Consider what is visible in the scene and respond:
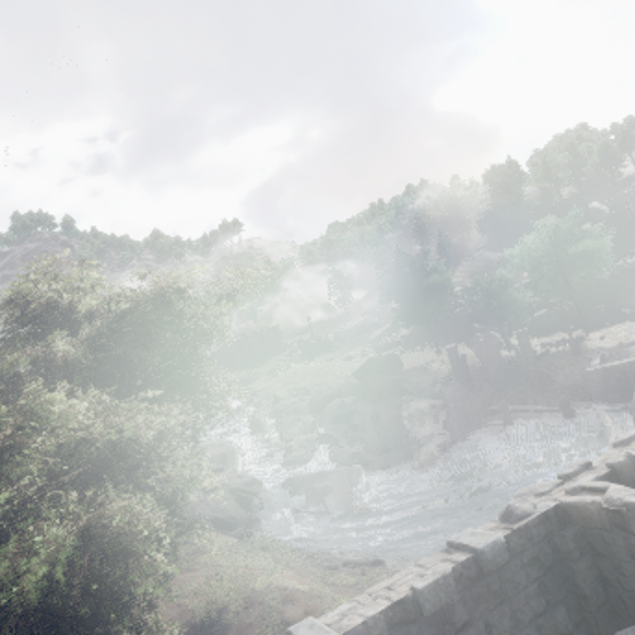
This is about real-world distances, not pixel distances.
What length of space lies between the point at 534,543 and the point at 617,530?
1.19 metres

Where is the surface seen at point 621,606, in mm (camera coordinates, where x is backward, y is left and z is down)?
(-8507, -4319, 4020)

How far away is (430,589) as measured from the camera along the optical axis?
313 inches

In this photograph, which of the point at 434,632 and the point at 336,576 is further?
the point at 336,576

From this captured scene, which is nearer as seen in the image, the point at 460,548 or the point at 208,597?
the point at 460,548

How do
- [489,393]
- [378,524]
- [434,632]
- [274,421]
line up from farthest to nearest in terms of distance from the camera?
[274,421] → [489,393] → [378,524] → [434,632]

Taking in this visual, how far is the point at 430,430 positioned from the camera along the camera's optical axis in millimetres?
52368

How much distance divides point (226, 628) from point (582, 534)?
1458 centimetres

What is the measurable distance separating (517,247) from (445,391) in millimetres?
18222

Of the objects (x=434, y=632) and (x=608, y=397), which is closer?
(x=434, y=632)

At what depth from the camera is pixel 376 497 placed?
44.7 meters

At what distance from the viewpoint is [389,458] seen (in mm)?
52518

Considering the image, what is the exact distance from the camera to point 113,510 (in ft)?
30.1

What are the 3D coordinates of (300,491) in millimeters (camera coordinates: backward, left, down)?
(-45380, 711, 11977)

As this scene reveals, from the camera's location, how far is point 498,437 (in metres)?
46.1

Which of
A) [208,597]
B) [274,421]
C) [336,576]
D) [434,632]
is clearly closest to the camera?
[434,632]

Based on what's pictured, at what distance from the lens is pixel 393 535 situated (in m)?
35.2

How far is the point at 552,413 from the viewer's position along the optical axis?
44.9 meters

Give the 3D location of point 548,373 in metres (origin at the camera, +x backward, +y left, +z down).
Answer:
(-48.06, -19.34, 4.58)

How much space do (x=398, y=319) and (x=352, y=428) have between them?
1603cm

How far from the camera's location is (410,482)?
45.3 meters

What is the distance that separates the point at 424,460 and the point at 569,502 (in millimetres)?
41930

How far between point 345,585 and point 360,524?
13007 mm
